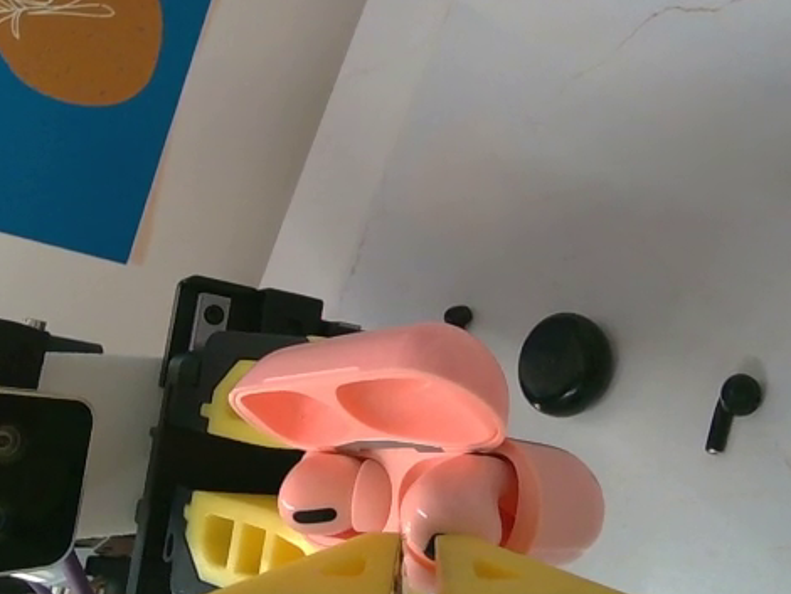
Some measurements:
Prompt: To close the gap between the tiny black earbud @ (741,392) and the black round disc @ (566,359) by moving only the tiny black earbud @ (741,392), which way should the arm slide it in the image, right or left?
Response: left

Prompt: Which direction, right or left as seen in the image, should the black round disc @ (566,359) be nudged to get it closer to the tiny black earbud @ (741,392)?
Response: right

